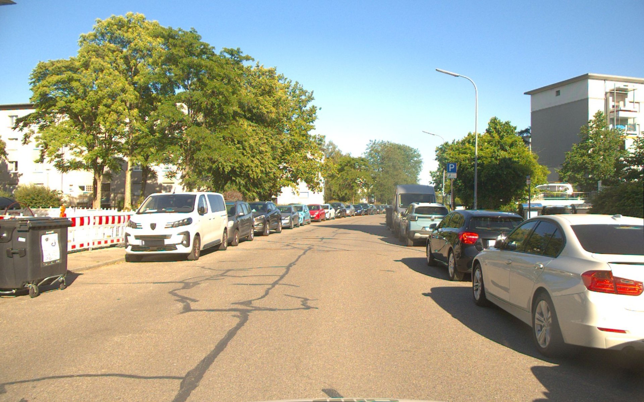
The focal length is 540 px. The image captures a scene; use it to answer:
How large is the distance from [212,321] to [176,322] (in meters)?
0.44

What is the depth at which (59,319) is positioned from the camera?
7328 millimetres

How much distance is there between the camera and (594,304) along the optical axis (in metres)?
4.92

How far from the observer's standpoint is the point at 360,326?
668 cm

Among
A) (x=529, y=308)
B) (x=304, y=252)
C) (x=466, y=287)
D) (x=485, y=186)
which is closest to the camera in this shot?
(x=529, y=308)

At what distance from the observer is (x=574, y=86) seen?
67.6 m

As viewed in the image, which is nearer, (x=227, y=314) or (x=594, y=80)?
(x=227, y=314)

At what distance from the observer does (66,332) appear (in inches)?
253

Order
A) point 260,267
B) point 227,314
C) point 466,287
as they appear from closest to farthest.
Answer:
point 227,314
point 466,287
point 260,267

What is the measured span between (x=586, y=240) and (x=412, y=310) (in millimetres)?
2906

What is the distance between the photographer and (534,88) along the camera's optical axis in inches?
2896

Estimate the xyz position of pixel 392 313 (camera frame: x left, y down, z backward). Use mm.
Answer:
(-921, 1549, -7589)

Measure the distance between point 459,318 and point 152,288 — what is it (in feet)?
18.4

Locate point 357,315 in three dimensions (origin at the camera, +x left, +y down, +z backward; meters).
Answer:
(-0.41, 1.53, -7.40)

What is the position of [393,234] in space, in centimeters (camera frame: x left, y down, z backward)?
(-323, 171, -2635)

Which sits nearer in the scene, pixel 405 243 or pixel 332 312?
pixel 332 312

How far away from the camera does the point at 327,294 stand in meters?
9.08

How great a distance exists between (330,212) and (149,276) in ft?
131

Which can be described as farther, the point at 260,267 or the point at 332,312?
the point at 260,267

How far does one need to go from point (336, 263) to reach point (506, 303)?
263 inches

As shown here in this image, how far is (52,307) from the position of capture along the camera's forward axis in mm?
8261

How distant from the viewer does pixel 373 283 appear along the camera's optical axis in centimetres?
1025

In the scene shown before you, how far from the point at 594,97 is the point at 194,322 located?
69355 millimetres
